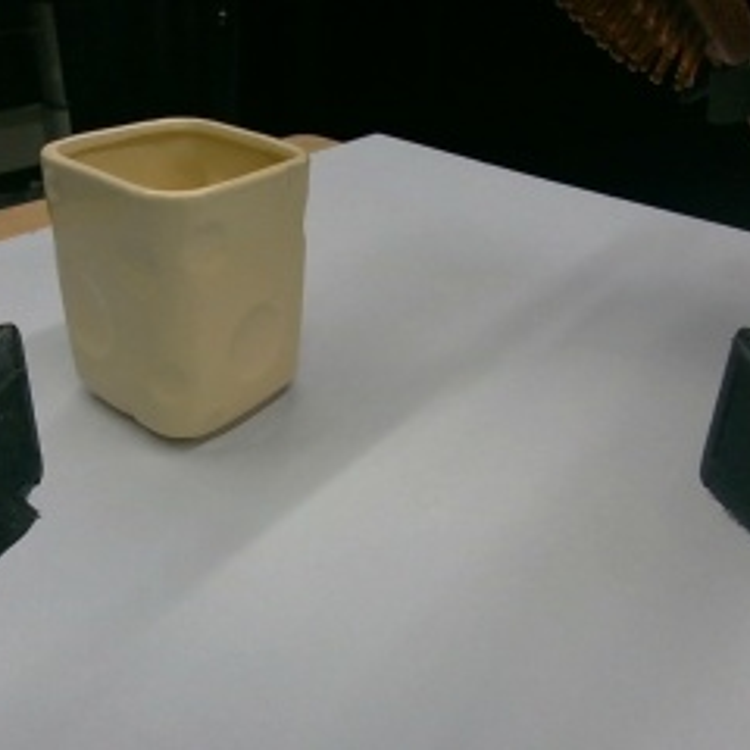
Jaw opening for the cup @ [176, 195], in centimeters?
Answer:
9.5 centimeters
